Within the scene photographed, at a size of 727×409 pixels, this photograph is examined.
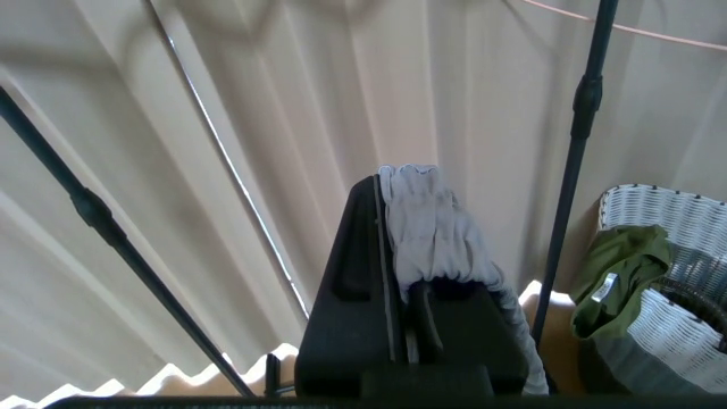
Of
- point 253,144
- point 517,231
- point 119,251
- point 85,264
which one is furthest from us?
point 517,231

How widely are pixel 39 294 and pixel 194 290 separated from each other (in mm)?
379

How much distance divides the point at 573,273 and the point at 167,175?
1.106 meters

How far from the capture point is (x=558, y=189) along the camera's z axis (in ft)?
2.955

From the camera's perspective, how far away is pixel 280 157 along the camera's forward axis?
76.0 centimetres

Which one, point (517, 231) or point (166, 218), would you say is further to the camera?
point (517, 231)

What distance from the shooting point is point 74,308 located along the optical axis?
969 millimetres

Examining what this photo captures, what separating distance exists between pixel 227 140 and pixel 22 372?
3.587 feet

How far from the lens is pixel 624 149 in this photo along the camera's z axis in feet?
2.748

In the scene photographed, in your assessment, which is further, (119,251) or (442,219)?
(119,251)

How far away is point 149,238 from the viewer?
0.766m

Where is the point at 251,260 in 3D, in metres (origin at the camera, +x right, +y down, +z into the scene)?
(-0.262, 0.142, 0.915)

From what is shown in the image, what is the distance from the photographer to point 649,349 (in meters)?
0.713

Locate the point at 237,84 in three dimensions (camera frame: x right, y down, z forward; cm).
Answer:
(-20.8, -20.2, 64.4)

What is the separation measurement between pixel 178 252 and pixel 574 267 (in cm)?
106.0

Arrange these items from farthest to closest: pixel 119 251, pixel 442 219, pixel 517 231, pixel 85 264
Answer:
pixel 517 231 > pixel 85 264 > pixel 119 251 > pixel 442 219

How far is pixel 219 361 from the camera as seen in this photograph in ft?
2.714

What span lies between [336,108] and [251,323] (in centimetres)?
72.0

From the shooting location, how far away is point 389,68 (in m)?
0.675

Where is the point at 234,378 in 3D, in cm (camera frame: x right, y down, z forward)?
(-29.6, 42.0, 88.6)

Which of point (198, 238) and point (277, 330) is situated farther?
point (277, 330)

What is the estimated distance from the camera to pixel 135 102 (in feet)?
2.173

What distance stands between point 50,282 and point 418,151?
92.3 centimetres
